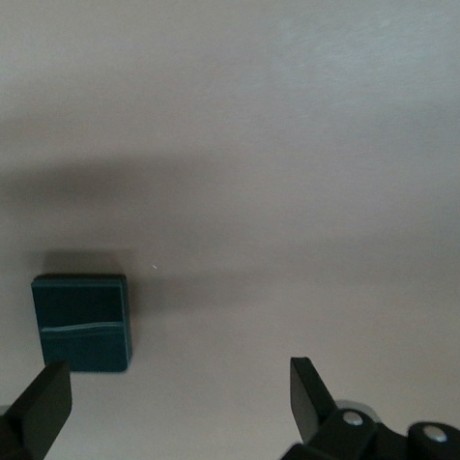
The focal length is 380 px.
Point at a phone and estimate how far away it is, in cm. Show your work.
Pixel: (82, 323)
Edge pixels: (38, 325), (128, 321)
Size in pixels = sqrt((128 - 38)^2 + (325 - 321)^2) = 90 px
Real size: about 7.2 cm
Distance = focal length * real size / size in pixels = 380 * 7.2 / 90 = 30.4 cm
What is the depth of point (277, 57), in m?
0.249
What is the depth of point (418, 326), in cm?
30.1
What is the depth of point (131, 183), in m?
0.277
